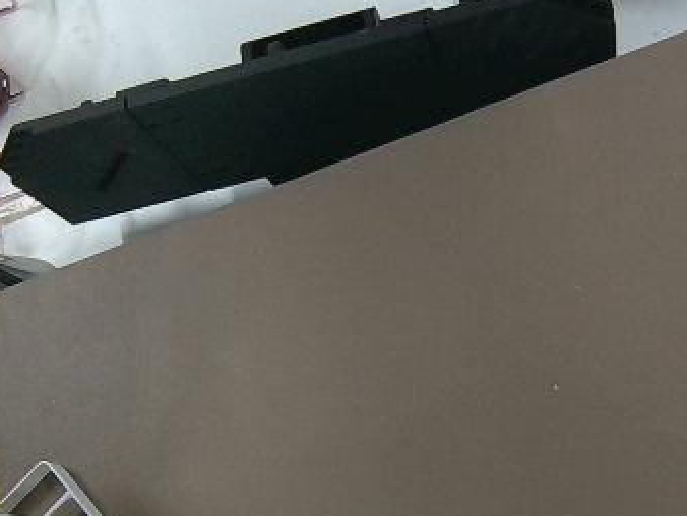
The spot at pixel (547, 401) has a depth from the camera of 49.6 centimetres.
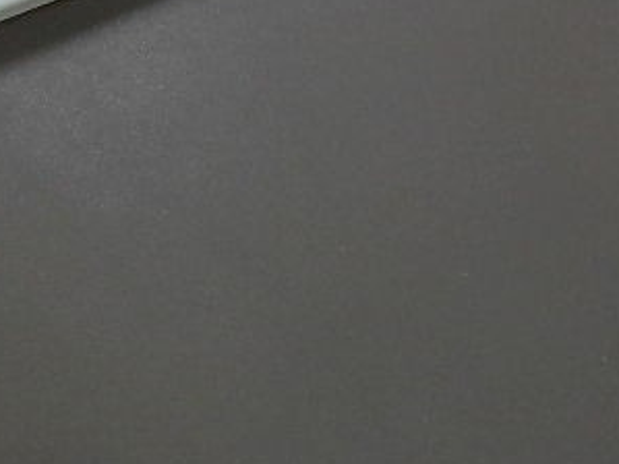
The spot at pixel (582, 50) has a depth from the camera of 35.6 centimetres.
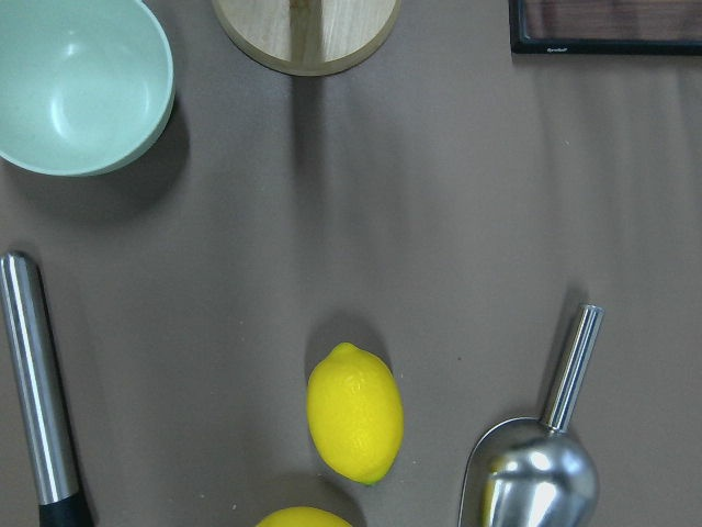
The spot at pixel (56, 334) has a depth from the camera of 36.6 centimetres.
